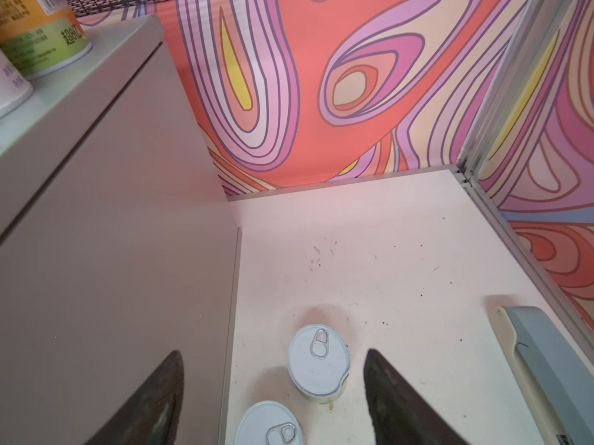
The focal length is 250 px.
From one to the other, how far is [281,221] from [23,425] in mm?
446

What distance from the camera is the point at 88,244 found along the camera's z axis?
0.134m

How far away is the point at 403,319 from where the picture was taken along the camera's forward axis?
0.388m

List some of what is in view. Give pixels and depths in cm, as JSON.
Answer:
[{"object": "grey bar", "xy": [552, 366], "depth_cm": 29.5}]

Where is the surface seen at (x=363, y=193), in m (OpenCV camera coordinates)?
(0.138, -0.058, 0.553)

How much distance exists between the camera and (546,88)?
43.2 centimetres

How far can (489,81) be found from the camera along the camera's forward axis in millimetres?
486

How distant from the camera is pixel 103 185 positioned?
0.491 ft

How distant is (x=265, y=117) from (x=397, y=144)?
28.8 centimetres

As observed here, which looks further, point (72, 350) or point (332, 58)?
point (332, 58)

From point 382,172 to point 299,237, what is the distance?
0.263m

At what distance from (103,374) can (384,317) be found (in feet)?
1.169

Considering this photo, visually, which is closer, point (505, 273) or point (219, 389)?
point (219, 389)

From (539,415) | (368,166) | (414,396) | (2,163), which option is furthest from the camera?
(368,166)

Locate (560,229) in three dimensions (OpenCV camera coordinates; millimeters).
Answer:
(405, 10, 439)

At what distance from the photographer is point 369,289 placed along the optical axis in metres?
0.419

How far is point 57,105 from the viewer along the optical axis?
12.3 cm

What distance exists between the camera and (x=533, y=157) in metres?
0.465
